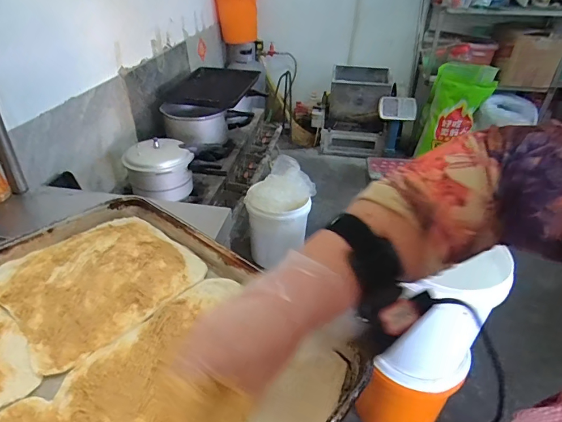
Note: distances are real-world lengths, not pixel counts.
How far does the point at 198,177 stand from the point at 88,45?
2.371 feet

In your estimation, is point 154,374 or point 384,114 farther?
point 384,114

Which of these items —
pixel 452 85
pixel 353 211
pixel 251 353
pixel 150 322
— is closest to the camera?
pixel 251 353

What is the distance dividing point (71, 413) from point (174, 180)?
53.28 inches

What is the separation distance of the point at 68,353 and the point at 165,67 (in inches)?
84.09

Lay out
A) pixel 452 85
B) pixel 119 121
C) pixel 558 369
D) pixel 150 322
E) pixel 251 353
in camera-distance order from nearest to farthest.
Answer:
pixel 251 353, pixel 150 322, pixel 558 369, pixel 119 121, pixel 452 85

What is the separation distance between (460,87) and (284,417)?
2720 mm

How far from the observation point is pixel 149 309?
39.6 centimetres

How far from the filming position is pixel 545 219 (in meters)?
0.252

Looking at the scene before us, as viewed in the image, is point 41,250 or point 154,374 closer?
point 154,374

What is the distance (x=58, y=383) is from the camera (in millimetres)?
333

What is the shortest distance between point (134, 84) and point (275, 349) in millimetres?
1908

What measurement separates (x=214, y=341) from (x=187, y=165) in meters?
1.432

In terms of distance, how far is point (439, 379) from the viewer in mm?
1068

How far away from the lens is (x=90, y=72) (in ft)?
5.616

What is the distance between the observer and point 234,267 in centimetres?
43.9

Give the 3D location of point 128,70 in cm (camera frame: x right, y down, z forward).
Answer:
(-72.7, -67.0, 186.3)

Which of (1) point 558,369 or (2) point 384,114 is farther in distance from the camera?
(2) point 384,114

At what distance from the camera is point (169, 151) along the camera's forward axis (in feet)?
5.387

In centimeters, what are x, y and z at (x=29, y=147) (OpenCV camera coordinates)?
(-85.0, -21.6, 131.8)

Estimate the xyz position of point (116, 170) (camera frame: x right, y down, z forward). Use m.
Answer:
(-0.751, -0.186, 1.785)

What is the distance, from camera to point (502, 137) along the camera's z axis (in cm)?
29.0

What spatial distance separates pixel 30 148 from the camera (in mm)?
1320
